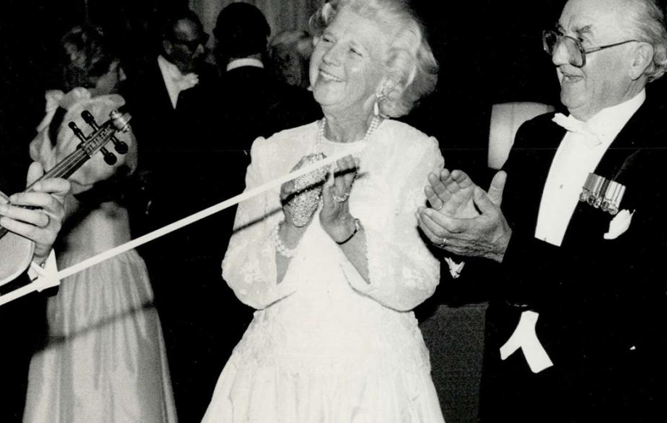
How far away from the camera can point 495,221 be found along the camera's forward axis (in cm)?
223

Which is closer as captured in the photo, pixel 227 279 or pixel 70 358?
pixel 227 279

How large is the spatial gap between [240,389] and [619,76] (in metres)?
1.18

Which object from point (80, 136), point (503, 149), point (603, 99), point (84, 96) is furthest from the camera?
point (503, 149)

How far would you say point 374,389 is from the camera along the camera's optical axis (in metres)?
2.29

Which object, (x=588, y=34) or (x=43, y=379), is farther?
(x=43, y=379)

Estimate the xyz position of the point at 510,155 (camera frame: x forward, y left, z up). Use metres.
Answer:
(2.61, -0.47, 0.15)

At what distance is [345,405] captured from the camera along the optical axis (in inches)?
89.7

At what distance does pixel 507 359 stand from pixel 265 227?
0.68 meters

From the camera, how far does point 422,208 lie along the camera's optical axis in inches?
86.6

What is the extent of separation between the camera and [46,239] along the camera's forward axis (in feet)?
6.58

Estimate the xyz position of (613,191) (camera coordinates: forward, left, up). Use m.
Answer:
(2.27, -0.65, 0.05)

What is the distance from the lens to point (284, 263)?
2342 mm

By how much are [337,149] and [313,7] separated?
714 centimetres

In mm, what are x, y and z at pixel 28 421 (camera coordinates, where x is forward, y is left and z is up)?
(4076, 1228, -849)

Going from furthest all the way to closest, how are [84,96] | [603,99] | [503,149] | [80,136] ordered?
[503,149]
[84,96]
[603,99]
[80,136]

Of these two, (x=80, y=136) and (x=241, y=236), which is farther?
(x=241, y=236)

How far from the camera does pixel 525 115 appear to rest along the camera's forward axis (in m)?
4.85

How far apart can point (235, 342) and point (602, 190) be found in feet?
10.1

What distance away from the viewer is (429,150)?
2411 mm

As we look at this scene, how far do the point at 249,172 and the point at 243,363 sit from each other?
47 cm

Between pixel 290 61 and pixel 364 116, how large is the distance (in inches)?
115

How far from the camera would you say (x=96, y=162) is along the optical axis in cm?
251
